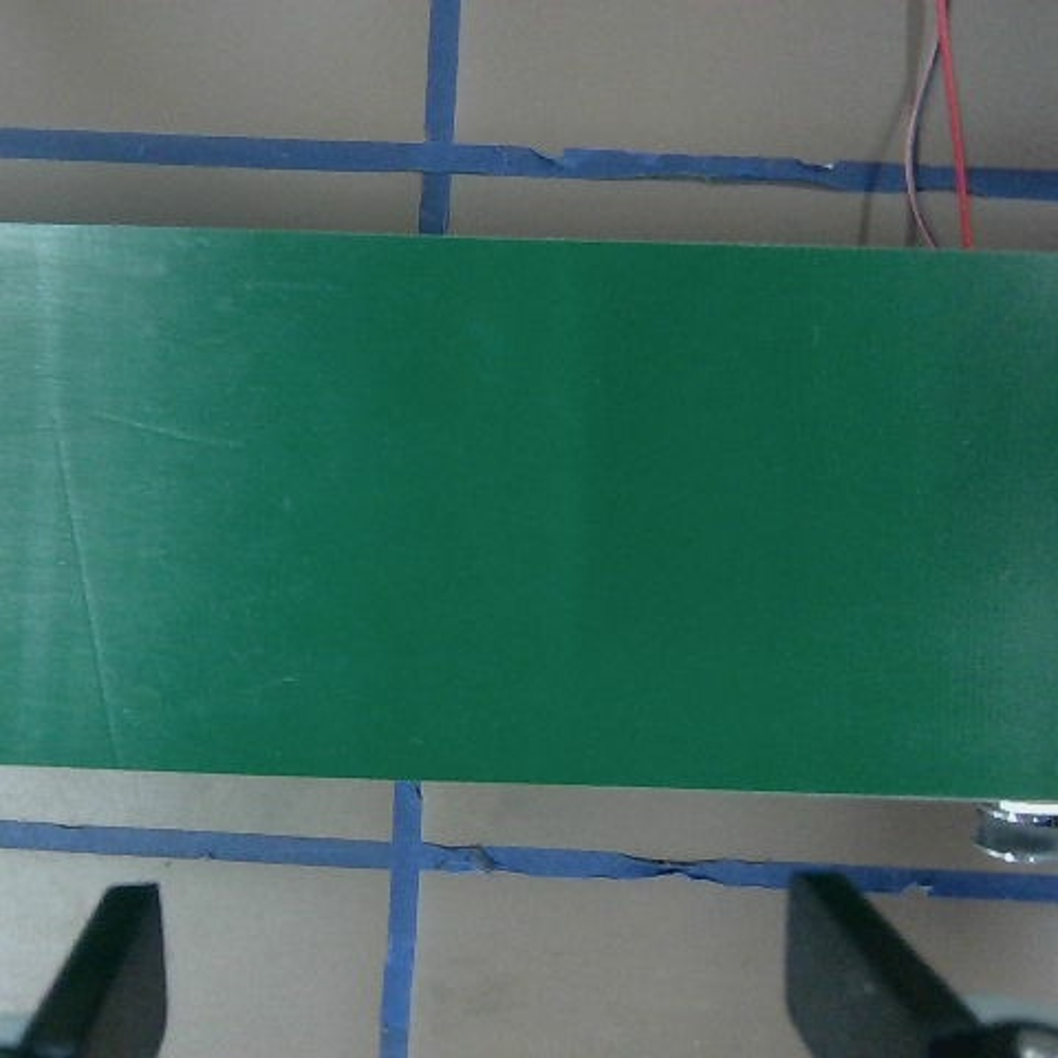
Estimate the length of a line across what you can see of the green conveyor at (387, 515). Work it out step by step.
Actual size ≈ 14.7 cm
Edge pixels: (380, 774), (395, 239)
Size in the image = √((395 - 380)² + (774 - 239)²) = 535 px
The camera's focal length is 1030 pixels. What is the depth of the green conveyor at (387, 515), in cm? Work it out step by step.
Distance from the camera = focal length · actual size / size in the image = 1030 · 14.7 / 535 = 28.3 cm
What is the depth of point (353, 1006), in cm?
36.4
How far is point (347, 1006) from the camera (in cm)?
36.4
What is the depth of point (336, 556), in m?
0.285
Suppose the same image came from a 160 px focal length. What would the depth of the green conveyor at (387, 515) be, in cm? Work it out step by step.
Distance from the camera = focal length · actual size / size in the image = 160 · 14.7 / 535 = 4.4 cm
